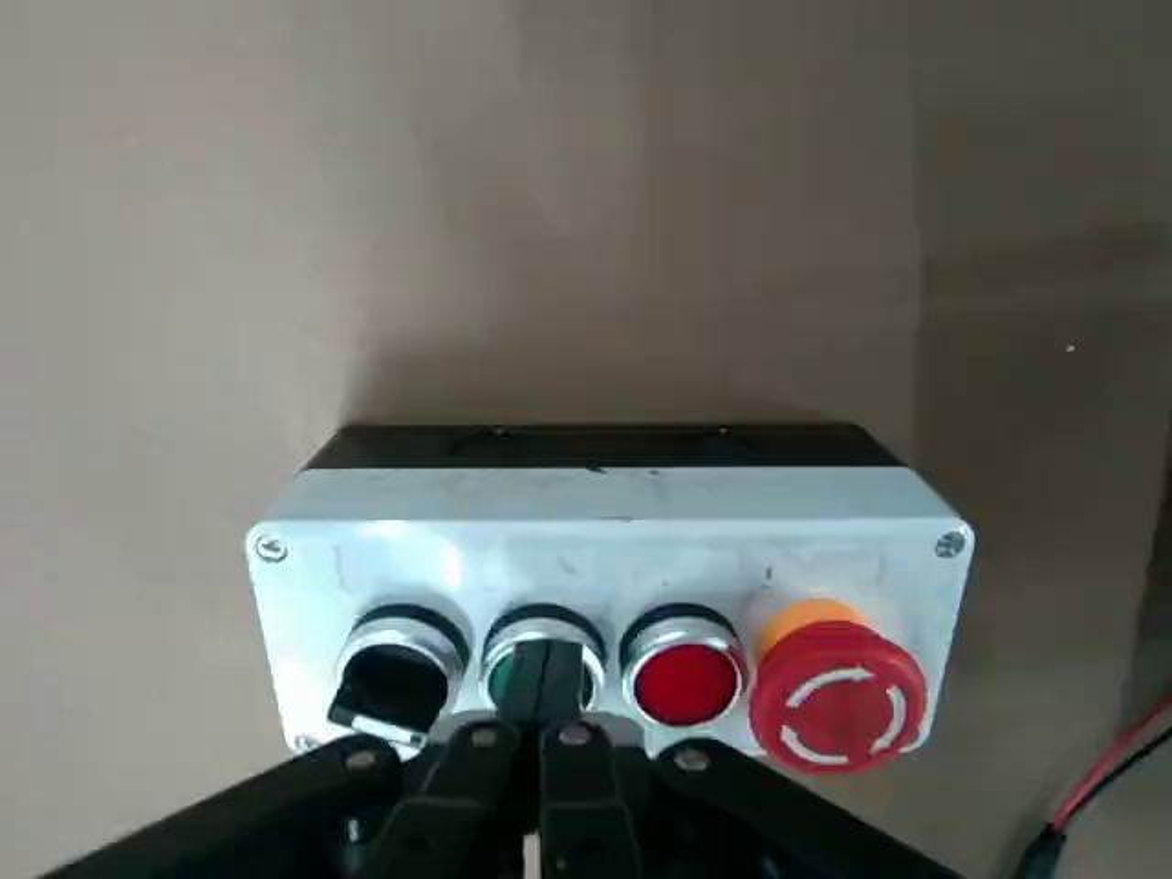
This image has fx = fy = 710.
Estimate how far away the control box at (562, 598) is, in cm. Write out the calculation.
Real span ~ 16.8 cm
Edges: (257, 598), (960, 598)
Span in pixels = 960 - 257 = 703 px
Distance from the camera = focal length * real span / span in pixels = 710 * 16.8 / 703 = 17.0 cm
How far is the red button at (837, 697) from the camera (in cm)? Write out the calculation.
Real span ~ 3.7 cm
Edges: (753, 697), (925, 697)
Span in pixels = 925 - 753 = 172 px
Distance from the camera = focal length * real span / span in pixels = 710 * 3.7 / 172 = 15.3 cm
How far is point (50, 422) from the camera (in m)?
0.218
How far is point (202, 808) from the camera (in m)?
0.092
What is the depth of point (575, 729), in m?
0.112
